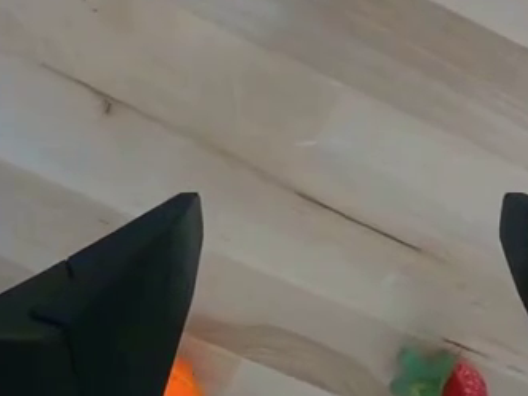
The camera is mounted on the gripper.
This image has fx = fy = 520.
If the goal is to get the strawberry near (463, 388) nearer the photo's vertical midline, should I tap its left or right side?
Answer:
right
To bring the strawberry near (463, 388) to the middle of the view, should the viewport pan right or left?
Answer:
right
